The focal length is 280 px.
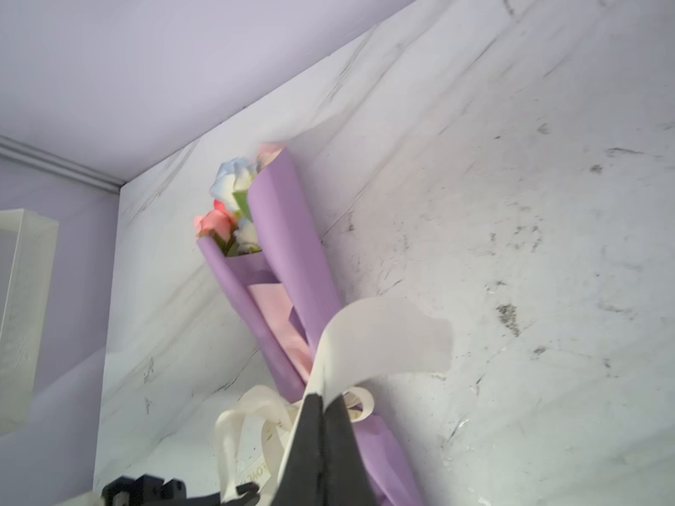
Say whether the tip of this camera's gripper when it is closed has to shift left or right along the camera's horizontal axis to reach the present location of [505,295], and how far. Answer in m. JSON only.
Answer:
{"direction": "right", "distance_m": 0.162}

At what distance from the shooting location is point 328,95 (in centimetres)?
41.1

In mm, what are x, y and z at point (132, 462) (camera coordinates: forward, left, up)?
(490, 363, -347)

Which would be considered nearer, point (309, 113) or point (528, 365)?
point (528, 365)

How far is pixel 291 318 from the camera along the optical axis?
0.307 meters

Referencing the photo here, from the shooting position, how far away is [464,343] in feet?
0.935

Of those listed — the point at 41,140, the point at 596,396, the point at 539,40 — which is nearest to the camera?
the point at 596,396

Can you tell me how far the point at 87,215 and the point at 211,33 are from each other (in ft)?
1.745

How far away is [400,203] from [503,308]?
0.472 ft

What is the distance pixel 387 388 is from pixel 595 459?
163mm

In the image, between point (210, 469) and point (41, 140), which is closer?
point (210, 469)

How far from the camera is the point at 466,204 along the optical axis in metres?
0.303

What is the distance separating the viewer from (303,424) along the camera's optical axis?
0.255 feet

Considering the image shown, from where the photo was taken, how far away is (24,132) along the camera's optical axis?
1.687ft

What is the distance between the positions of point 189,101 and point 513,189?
0.526m

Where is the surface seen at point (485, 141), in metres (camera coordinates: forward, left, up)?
(0.303, -0.153, 0.109)

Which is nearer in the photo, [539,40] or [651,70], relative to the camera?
[651,70]

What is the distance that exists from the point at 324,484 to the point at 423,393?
0.857 feet

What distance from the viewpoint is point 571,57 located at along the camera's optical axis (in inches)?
11.02

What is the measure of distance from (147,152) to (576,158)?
28.98 inches

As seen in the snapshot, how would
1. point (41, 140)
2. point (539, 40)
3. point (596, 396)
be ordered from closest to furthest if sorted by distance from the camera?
point (596, 396)
point (539, 40)
point (41, 140)

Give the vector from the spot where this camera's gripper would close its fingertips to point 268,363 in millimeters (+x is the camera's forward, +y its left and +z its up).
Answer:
(213, 69, -64)

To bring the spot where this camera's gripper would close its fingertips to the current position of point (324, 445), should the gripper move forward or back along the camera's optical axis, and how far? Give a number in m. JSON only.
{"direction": "back", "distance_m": 0.023}

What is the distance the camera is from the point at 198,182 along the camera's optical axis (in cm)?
53.1

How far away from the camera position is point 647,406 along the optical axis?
8.87 inches

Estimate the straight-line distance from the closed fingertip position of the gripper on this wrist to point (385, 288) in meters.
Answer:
0.241

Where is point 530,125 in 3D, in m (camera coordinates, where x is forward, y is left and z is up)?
(0.287, -0.188, 0.117)
